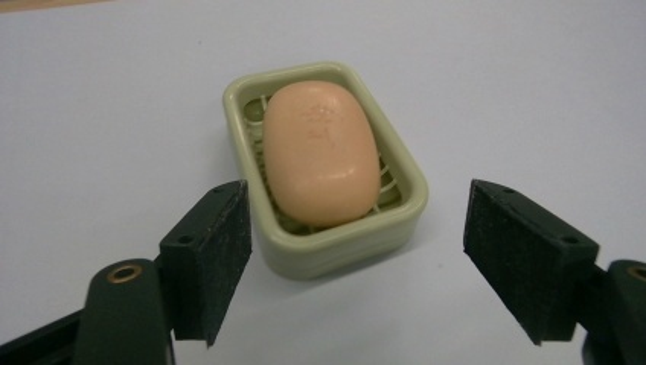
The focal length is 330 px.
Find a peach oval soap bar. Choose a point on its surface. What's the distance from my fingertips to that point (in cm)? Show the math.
Where the fingertips would meet: pixel (351, 204), depth ≈ 11.4 cm
Peach oval soap bar: pixel (319, 148), depth ≈ 15.8 cm
Forward = object depth - fingertip depth = 15.8 - 11.4 = 4.4 cm
Right of the fingertips ≈ -1.1 cm
Down from the fingertips ≈ -2.4 cm
Total distance = sqrt(forward^2 + right^2 + down^2) = sqrt(4.4^2 + (-1.1)^2 + (-2.4)^2) = 5.1 cm
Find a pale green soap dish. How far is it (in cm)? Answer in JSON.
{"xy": [305, 251], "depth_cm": 14.2}
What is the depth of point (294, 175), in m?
0.154
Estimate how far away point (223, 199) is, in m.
0.085
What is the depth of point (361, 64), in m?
0.267
